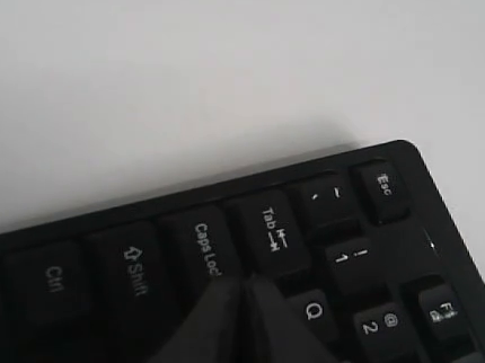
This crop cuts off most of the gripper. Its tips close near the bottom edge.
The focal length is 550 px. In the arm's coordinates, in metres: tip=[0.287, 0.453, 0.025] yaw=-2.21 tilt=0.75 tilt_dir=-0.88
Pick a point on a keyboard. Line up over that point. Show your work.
Keyboard: at (52, 310)
Spot straight below the gripper: (206, 357)
Offset right in the image ≈ -0.041 m
Offset up in the image ≈ 0.008 m
Image right, in the arm's axes = (cos(yaw), sin(yaw)) = (cos(-2.21), sin(-2.21)) = (-0.597, -0.803)
Image up, in the arm's axes = (-sin(yaw), cos(yaw)) = (0.803, -0.597)
Move = offset right · image right + offset up · image up = -0.041 · (-0.597, -0.803) + 0.008 · (0.803, -0.597) = (0.031, 0.028) m
Goal = tip + move = (0.287, 0.453) + (0.031, 0.028) = (0.318, 0.481) m
Length of the move = √(0.031² + 0.028²) = 0.042 m
Lined up to begin with (within 0.02 m)? 0.042 ≥ 0.02, so no
